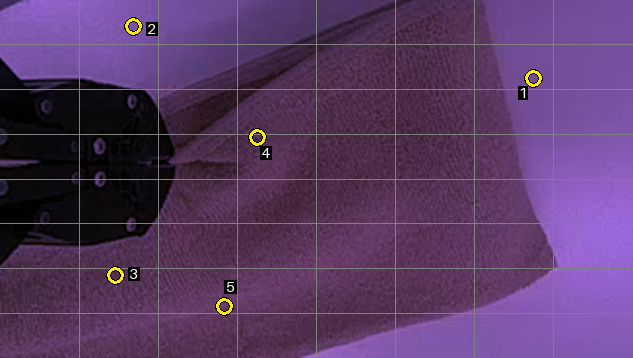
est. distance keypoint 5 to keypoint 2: 16.6 centimetres
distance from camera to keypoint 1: 23.0 centimetres
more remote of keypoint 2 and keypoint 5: keypoint 5
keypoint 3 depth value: 23.5 centimetres
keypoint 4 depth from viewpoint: 21.1 centimetres
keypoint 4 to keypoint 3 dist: 11.3 centimetres
